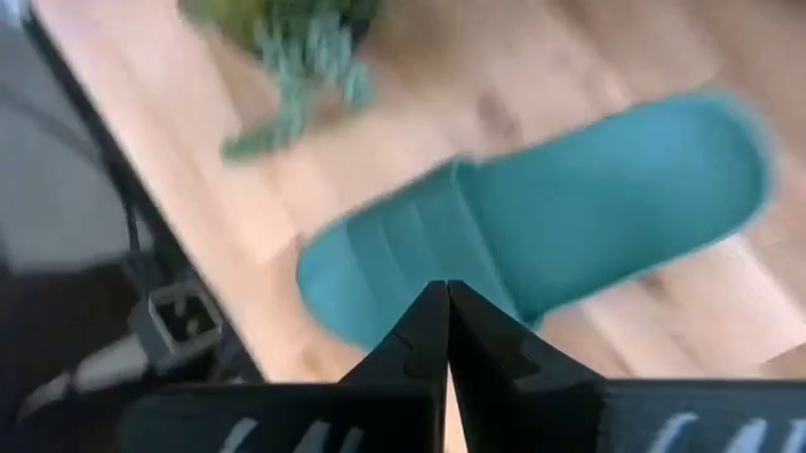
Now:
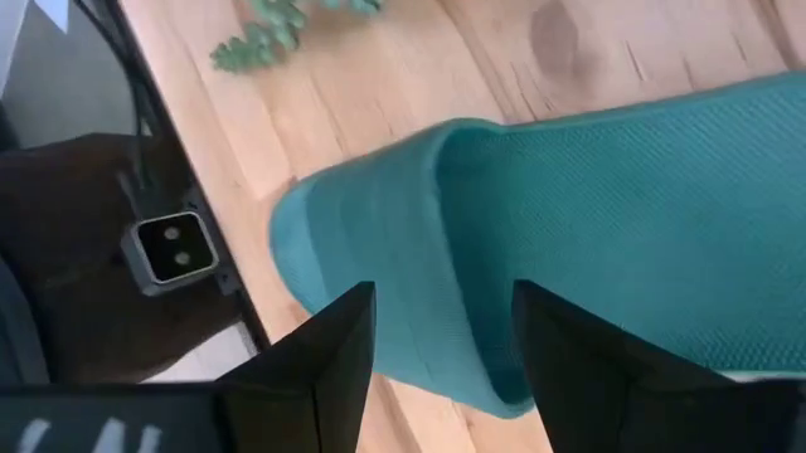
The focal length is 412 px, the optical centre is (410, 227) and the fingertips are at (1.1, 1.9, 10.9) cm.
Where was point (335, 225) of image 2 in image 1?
[383, 246]
